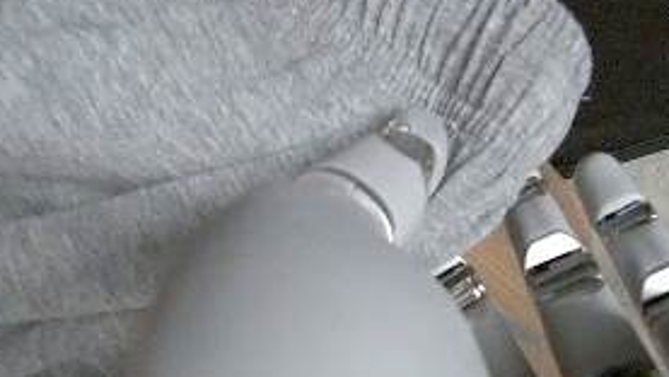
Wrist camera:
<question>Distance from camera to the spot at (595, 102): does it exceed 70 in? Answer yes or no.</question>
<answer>No</answer>
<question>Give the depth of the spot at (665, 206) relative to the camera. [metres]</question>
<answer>The spot at (665, 206) sits about 0.866 m away.</answer>
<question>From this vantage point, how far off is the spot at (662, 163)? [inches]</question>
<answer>The camera is 35.1 in from the spot at (662, 163).</answer>
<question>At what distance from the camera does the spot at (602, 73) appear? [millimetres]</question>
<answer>Approximately 651 mm.</answer>
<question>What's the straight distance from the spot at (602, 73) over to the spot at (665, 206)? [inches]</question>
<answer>I'd say 13.8 in.</answer>
